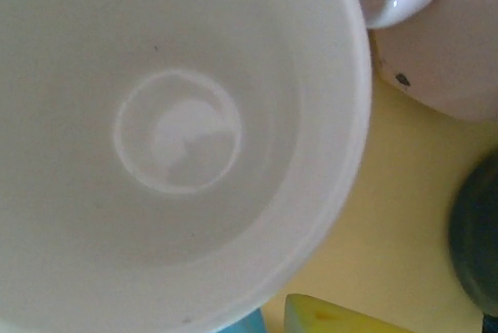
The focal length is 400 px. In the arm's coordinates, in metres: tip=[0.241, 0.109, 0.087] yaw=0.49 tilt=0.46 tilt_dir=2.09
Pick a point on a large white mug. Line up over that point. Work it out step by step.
Large white mug: at (135, 94)
Where the gripper would land: (237, 249)
Gap right in the picture ≈ -0.037 m
Gap up in the picture ≈ 0.060 m
Picture right, in the arm's axes = (cos(yaw), sin(yaw)) = (cos(0.49), sin(0.49)) = (0.882, 0.471)
Picture up, in the arm's axes = (-sin(yaw), cos(yaw)) = (-0.471, 0.882)
Move = gap right × picture right + gap up × picture up = -0.037 × (0.882, 0.471) + 0.060 × (-0.471, 0.882) = (-0.061, 0.035) m
Goal = tip + move = (0.241, 0.109) + (-0.061, 0.035) = (0.180, 0.144) m
Length of the move = √((-0.061)² + 0.035²) = 0.070 m
Lined up before the move (within 0.02 m)? 0.070 ≥ 0.02, so no
